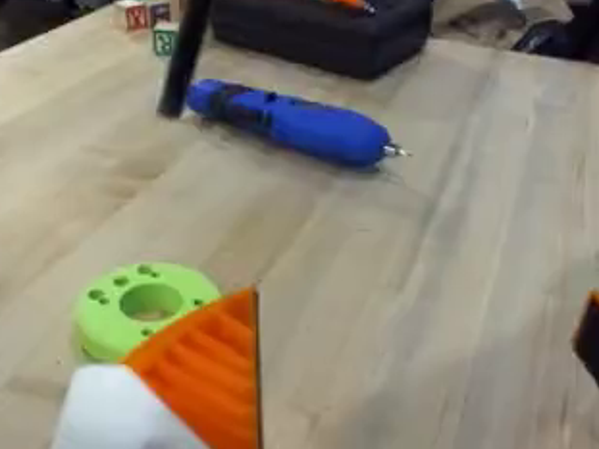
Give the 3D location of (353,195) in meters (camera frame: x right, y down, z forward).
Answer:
(0.044, -0.023, 0.587)

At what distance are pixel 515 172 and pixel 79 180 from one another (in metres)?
0.379

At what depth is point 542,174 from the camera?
64.5cm

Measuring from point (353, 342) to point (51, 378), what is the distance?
0.180m

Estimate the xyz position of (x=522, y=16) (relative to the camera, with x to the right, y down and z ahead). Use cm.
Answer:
(49.0, -45.6, 162.2)

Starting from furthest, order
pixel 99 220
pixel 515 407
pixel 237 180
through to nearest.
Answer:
pixel 237 180 → pixel 99 220 → pixel 515 407

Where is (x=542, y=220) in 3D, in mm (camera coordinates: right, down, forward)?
(193, -2, 574)

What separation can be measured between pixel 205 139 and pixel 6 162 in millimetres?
177

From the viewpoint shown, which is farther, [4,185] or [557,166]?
[557,166]

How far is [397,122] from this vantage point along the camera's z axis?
0.723m

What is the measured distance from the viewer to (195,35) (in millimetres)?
115

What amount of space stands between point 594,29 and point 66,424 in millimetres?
1834

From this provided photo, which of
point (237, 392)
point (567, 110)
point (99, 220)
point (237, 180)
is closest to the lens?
point (237, 392)

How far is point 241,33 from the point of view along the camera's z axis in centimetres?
88.0

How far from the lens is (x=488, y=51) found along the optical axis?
3.091 feet

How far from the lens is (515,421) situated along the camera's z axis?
0.383 metres

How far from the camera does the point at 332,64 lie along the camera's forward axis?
82.5 centimetres

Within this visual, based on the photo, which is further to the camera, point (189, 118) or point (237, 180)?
point (189, 118)

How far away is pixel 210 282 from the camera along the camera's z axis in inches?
18.53

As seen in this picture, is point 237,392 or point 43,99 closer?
point 237,392

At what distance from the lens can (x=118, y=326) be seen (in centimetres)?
39.3

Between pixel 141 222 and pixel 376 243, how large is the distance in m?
0.178
